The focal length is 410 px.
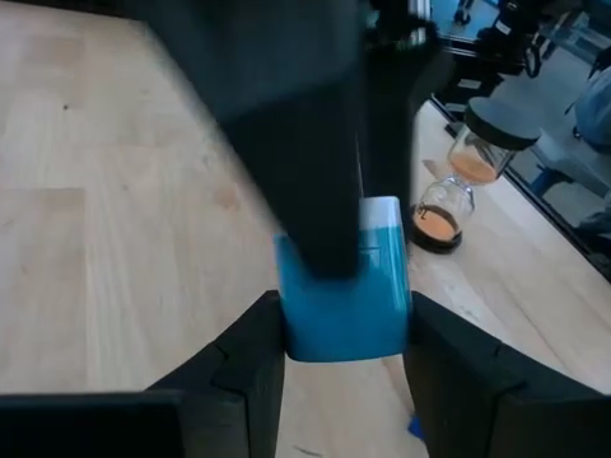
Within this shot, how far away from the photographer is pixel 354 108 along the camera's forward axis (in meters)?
0.07

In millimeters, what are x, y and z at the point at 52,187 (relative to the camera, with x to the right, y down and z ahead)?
(-150, -25, 242)

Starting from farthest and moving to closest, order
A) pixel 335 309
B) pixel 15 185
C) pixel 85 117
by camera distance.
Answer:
1. pixel 85 117
2. pixel 15 185
3. pixel 335 309

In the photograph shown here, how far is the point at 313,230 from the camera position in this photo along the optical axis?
0.08 m

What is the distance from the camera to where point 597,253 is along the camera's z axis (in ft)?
1.16

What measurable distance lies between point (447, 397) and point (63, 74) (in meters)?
0.37

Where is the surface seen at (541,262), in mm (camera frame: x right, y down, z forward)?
(187, 27, 327)

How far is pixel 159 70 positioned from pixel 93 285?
0.25 m

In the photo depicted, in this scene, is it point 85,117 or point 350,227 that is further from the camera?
point 85,117

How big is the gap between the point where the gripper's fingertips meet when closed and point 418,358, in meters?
0.03

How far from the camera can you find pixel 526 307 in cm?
28.3

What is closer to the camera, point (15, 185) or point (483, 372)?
point (483, 372)

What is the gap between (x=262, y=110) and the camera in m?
0.08

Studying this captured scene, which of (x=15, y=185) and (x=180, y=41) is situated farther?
(x=15, y=185)

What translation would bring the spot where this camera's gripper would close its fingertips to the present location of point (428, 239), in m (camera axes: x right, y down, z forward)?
(0.078, -0.013, 0.185)

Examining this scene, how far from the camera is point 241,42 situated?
7.6 cm

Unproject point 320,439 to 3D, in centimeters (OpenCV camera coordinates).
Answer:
(0.6, 9.3, 18.1)

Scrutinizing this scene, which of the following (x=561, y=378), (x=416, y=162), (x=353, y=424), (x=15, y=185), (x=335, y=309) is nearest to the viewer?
(x=561, y=378)

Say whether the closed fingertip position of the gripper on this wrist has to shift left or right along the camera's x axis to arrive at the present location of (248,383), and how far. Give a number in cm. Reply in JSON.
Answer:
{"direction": "left", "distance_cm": 1.7}

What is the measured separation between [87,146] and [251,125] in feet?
0.80

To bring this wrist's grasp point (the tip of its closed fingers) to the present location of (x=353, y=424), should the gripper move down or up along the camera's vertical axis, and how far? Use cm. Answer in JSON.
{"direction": "down", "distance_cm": 7.1}

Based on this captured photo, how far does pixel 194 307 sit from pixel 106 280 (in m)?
0.05

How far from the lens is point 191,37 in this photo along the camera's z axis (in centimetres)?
7.8

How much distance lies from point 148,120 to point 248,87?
270 millimetres

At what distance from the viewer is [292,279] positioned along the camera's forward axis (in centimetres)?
8.9

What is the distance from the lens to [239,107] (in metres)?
0.08

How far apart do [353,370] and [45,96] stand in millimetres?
292
